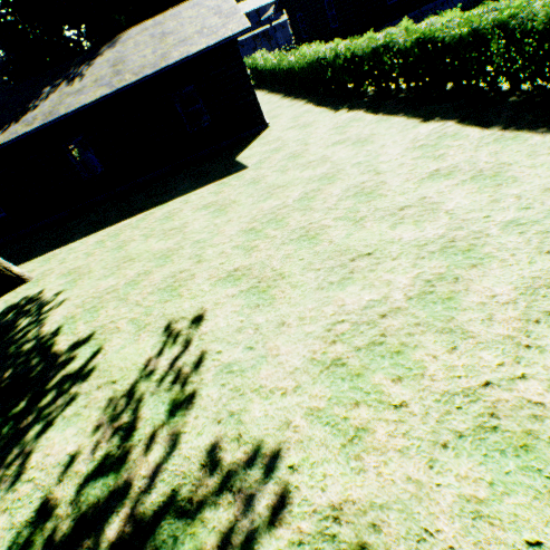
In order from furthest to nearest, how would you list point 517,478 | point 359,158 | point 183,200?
1. point 183,200
2. point 359,158
3. point 517,478

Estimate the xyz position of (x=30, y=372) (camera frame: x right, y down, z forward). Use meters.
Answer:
(-4.15, 1.62, 5.99)

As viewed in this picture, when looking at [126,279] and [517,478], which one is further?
[126,279]

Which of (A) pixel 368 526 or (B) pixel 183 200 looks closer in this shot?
(A) pixel 368 526

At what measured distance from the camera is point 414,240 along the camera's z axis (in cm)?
508

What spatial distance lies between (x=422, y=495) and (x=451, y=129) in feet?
23.7

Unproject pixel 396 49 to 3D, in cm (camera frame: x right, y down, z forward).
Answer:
(346, -646, 987)

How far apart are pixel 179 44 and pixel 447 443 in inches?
579

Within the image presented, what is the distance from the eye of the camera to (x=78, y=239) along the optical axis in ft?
37.7

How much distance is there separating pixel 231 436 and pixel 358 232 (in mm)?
3553

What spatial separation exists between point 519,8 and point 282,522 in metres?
8.87

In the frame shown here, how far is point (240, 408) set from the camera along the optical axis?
3903mm

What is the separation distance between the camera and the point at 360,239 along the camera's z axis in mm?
5578

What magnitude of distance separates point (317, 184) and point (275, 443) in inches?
227

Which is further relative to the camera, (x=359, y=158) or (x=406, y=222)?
(x=359, y=158)

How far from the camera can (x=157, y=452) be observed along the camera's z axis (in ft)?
12.6

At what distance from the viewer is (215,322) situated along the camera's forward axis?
5.22 metres

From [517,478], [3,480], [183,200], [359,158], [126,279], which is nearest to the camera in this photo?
[517,478]

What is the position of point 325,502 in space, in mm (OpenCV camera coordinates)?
(377, 1737, 2947)

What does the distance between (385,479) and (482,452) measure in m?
0.73

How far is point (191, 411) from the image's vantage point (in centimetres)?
411

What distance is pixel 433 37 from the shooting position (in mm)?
8449

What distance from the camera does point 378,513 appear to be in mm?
2773
